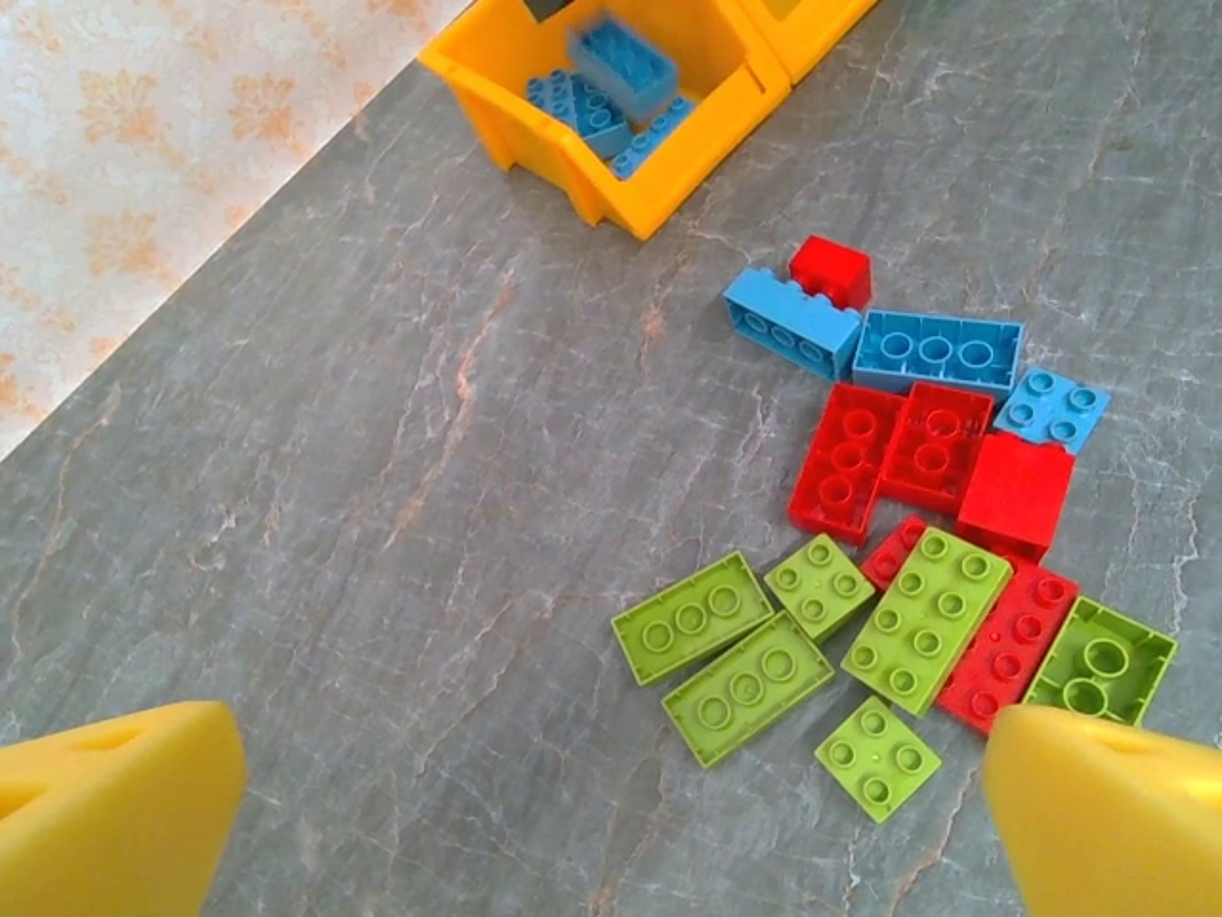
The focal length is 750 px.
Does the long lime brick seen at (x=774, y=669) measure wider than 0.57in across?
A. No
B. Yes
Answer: B
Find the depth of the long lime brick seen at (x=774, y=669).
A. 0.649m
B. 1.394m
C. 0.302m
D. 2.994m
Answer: C
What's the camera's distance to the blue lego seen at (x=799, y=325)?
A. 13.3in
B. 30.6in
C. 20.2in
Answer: A
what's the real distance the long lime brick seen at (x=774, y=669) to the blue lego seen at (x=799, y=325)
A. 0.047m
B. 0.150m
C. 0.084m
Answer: B
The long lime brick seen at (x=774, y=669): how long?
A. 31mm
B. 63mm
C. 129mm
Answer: B
